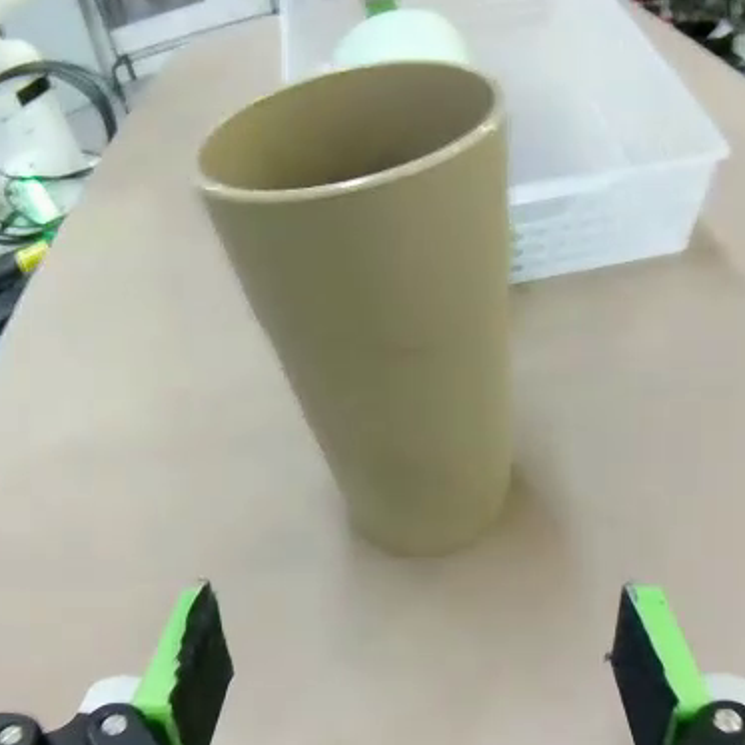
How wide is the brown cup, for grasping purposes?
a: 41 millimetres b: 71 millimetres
b
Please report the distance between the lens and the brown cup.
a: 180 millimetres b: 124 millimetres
a
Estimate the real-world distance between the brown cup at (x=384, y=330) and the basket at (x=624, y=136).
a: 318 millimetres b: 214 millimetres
a
